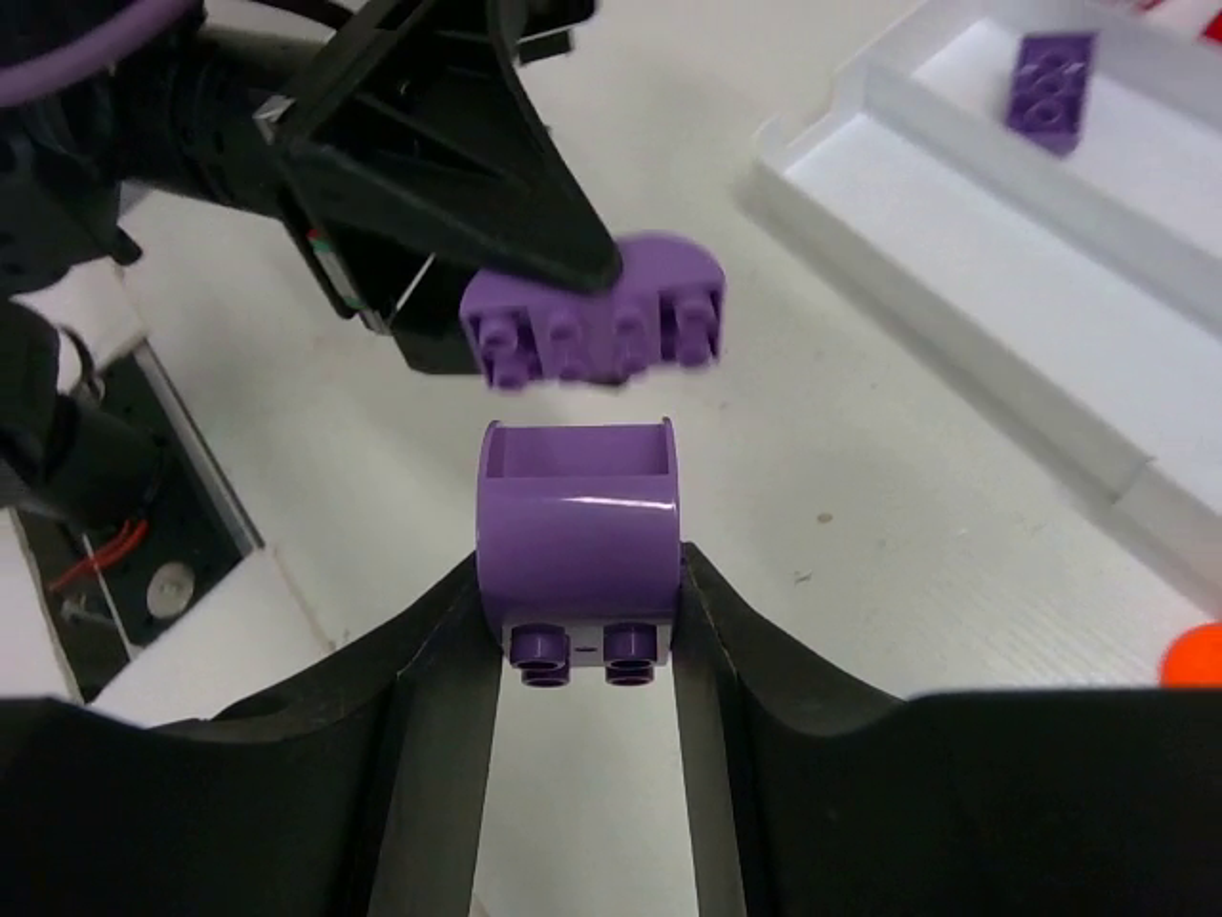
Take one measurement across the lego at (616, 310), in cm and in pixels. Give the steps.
Actual span ≈ 6.3 cm
Opposite edges: (469, 338), (724, 291)
Span in pixels = √((724 - 469)² + (338 - 291)²) = 259 px
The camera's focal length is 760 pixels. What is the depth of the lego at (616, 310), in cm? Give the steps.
Distance from the camera = focal length × actual span / span in pixels = 760 × 6.3 / 259 = 18.5 cm
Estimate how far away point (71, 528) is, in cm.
43.7
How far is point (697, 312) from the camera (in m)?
0.181
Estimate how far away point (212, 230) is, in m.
0.517
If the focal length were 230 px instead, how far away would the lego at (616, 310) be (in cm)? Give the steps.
Distance from the camera = focal length × actual span / span in pixels = 230 × 6.3 / 259 = 5.6 cm
